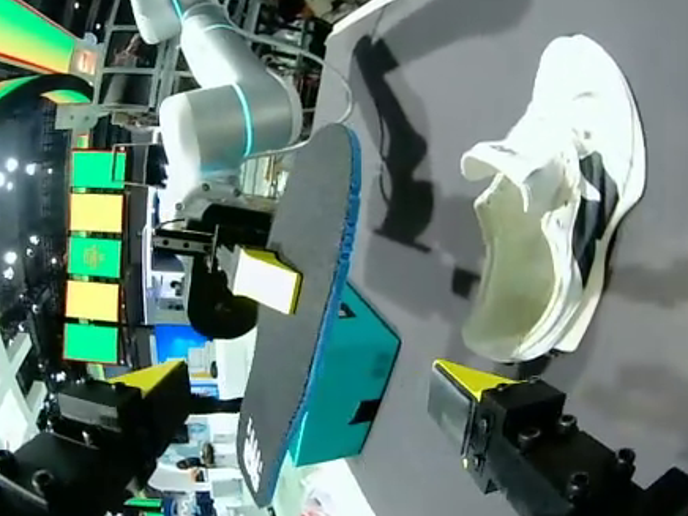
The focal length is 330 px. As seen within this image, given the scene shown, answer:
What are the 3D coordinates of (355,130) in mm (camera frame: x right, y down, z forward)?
(28, -277, 690)

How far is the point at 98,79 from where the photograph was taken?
1.51 m

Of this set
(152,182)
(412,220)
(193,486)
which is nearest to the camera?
(412,220)

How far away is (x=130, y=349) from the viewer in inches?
239.46

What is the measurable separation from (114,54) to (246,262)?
2.35 metres

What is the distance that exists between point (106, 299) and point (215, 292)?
7363 millimetres

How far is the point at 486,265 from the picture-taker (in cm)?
25.9

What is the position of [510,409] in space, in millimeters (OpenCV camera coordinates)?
(41, 37, 69)

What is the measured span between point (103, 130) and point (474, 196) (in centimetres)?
732.6

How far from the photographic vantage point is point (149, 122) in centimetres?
198.6

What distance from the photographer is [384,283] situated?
0.57 meters

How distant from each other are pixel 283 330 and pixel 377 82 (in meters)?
0.59

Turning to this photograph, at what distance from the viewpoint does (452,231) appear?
1.405 ft

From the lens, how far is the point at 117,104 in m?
1.64

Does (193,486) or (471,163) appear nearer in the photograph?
(471,163)

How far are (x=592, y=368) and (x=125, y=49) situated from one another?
8.328 feet

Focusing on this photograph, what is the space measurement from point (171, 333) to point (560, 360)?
7.61 m

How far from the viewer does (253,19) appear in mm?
1879

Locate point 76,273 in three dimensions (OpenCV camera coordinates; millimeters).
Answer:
(-5644, 404, 5427)

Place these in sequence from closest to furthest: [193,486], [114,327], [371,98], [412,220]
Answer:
[412,220], [371,98], [193,486], [114,327]

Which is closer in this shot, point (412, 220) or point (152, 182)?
point (412, 220)

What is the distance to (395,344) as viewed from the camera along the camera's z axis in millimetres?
517

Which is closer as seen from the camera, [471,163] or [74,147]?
[471,163]
